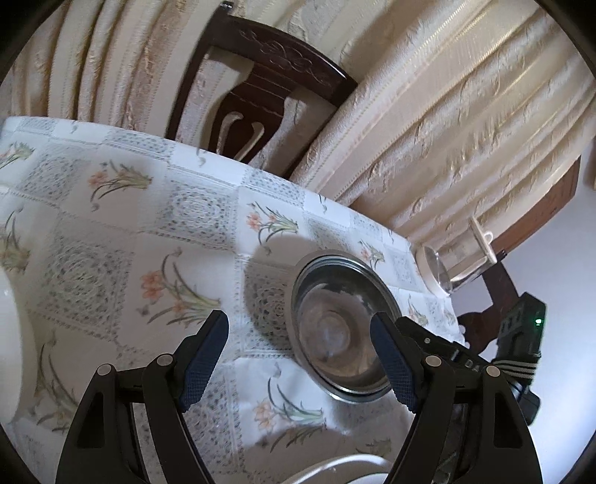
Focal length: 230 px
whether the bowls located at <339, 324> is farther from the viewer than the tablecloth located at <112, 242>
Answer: yes
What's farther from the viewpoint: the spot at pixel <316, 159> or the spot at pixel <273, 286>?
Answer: spot at pixel <316, 159>
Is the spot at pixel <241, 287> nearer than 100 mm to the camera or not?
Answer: no
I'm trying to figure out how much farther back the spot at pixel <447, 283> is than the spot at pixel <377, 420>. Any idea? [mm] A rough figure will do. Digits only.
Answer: 286
